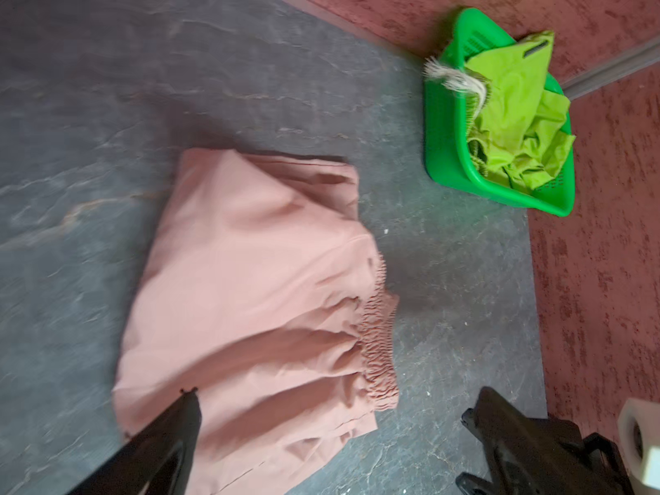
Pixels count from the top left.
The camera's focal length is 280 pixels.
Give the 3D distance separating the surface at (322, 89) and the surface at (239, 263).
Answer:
around 0.265 metres
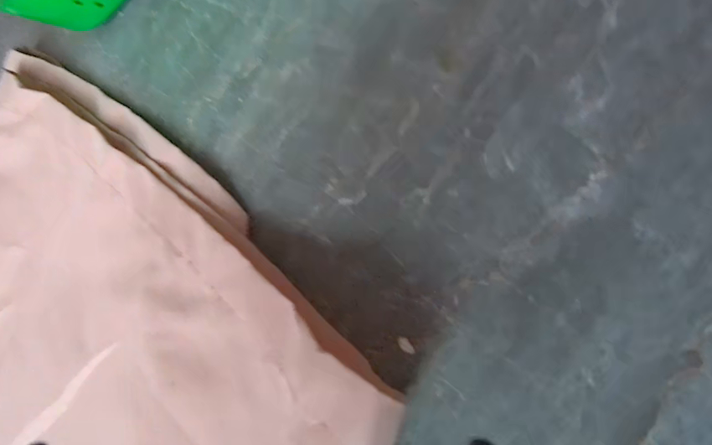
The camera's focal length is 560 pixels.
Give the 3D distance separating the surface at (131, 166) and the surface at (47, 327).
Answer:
around 0.091 metres
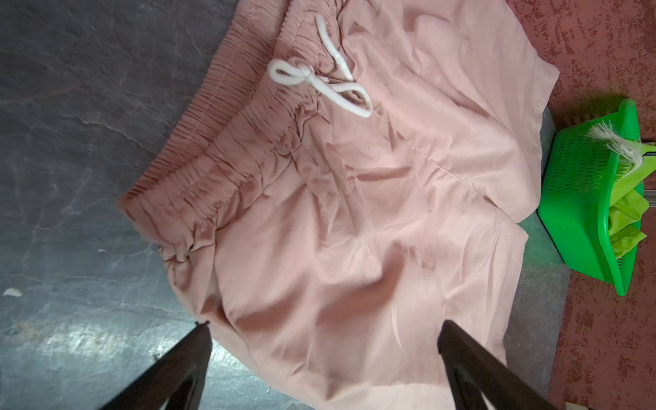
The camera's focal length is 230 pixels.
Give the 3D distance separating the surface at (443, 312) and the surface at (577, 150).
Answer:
around 0.448 metres
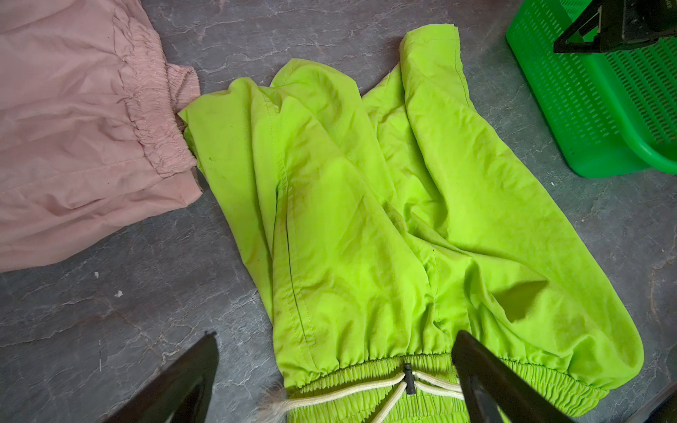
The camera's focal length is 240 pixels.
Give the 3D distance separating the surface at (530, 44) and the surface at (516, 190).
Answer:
around 0.285 metres
